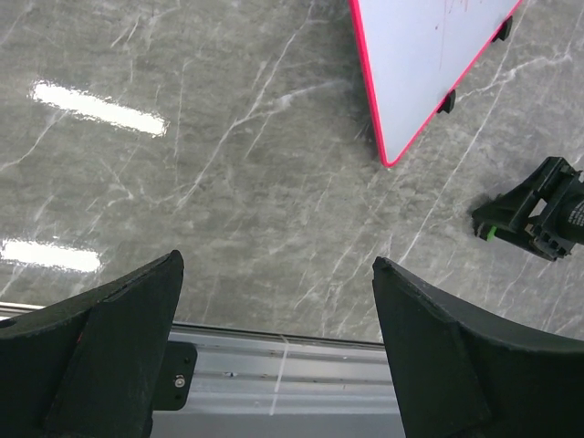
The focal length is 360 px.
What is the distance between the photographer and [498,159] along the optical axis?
0.544 m

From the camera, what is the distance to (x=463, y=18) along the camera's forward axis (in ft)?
1.278

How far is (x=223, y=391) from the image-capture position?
0.402 meters

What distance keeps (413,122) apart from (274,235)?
0.696 feet

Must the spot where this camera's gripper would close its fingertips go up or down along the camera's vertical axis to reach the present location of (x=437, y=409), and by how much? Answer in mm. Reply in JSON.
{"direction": "down", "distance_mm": 27}

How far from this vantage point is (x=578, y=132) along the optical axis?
2.021 feet

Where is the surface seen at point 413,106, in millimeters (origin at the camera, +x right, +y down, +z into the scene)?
(139, -130, 401)

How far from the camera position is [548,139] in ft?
1.922

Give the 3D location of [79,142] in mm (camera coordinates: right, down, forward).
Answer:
(-195, -73, 327)

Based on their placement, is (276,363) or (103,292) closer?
(103,292)

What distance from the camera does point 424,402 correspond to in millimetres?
93

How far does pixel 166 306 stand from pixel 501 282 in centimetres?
59.0

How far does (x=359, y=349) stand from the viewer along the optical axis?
1.547 ft

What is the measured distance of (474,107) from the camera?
1.684 feet

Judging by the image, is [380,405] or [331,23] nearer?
[331,23]

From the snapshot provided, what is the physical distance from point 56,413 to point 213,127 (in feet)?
1.090

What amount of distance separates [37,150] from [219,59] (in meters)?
0.192

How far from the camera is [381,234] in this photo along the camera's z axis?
0.470 m

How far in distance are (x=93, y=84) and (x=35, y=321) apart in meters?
0.316

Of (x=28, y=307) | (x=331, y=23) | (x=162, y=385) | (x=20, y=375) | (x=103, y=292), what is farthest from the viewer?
(x=331, y=23)

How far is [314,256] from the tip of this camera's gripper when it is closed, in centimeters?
28.8

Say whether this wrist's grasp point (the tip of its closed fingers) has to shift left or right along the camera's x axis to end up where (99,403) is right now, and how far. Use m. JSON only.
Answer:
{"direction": "left", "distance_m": 0.041}

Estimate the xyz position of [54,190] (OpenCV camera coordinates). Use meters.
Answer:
(-0.216, -0.028, 0.323)

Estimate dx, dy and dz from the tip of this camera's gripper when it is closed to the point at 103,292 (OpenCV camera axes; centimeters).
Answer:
(-4.7, 0.2, -5.0)

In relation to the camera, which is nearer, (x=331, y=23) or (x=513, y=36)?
(x=331, y=23)

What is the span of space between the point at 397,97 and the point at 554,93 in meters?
0.396

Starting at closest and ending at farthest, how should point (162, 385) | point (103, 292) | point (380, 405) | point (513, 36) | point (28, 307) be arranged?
1. point (103, 292)
2. point (28, 307)
3. point (162, 385)
4. point (380, 405)
5. point (513, 36)
